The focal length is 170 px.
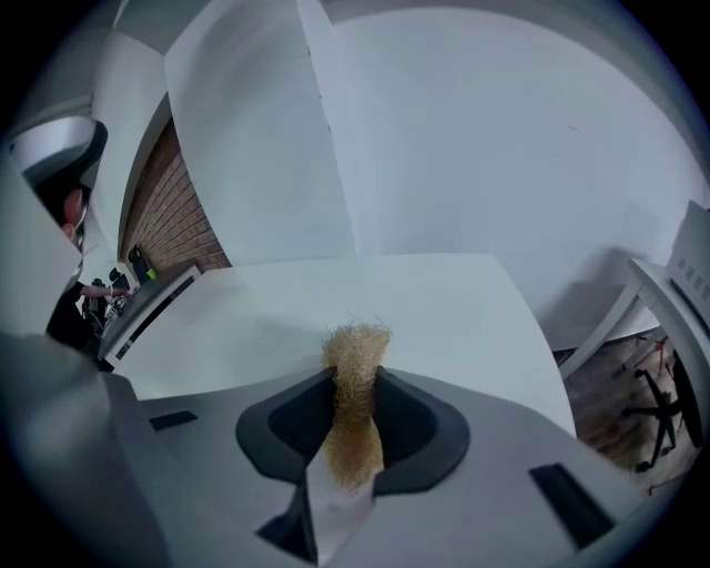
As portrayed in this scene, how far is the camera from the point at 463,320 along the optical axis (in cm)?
16.6

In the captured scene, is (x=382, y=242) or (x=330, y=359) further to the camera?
(x=382, y=242)

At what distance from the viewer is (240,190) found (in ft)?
0.917

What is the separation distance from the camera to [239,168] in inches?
9.79

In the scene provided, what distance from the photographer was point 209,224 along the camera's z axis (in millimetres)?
598

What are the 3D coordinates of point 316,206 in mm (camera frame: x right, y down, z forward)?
(-67, -133, 271)

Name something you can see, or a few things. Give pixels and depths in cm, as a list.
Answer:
- tan fibre scrubber (355, 353): 9.8 cm
- white worktop (443, 315): 17.7 cm

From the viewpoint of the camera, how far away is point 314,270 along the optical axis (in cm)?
30.9

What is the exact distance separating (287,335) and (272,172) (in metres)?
0.273

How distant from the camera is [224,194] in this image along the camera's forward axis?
293 mm

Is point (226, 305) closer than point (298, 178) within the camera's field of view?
No

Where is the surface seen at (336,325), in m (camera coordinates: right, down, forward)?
(-0.023, 0.052, 0.201)

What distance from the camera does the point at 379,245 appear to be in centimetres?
47.5

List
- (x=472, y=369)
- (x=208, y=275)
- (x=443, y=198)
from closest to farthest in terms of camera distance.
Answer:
(x=472, y=369) < (x=443, y=198) < (x=208, y=275)

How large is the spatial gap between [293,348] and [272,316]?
77mm

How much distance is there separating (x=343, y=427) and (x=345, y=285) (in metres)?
0.188

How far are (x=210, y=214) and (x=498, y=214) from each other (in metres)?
0.745

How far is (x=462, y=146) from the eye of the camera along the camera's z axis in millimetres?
273
